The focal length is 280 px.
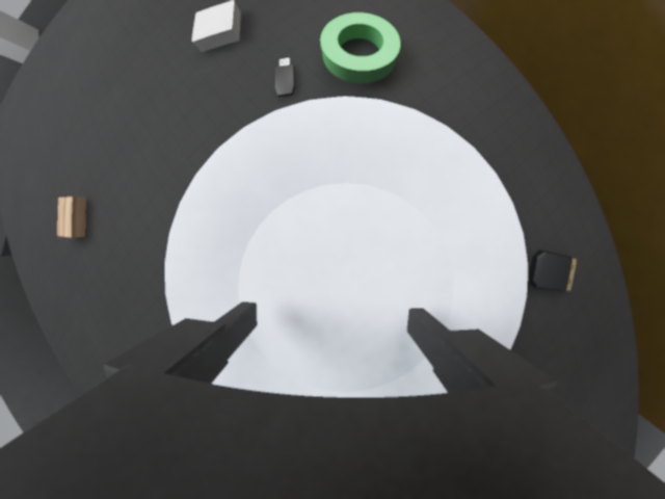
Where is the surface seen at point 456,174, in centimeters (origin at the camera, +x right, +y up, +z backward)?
(8.0, 4.9, -16.3)

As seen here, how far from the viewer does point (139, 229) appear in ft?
0.630

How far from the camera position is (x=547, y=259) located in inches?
6.53

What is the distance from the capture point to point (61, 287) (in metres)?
0.206

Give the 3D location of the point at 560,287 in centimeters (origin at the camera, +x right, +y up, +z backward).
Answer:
(18.1, -3.0, -16.7)

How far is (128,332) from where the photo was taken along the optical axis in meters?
0.203

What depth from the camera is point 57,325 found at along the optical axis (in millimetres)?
212

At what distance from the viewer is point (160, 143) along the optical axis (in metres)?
0.184

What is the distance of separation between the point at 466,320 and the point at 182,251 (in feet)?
0.677

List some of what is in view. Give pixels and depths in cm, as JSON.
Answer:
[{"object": "plug", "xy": [285, 78], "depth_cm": 17.0}, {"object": "block", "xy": [216, 26], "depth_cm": 15.5}, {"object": "plate", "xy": [346, 247], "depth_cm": 18.1}]

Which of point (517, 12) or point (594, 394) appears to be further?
point (517, 12)

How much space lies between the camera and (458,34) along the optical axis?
0.163 m

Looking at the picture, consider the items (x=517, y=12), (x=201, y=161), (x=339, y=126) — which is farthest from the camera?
(x=517, y=12)

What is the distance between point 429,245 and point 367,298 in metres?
0.055

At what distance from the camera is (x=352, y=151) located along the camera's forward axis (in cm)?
16.8

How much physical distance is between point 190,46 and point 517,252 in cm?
31.0

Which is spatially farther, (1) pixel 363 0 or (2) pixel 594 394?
(2) pixel 594 394

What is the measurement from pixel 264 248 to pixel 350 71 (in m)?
0.134
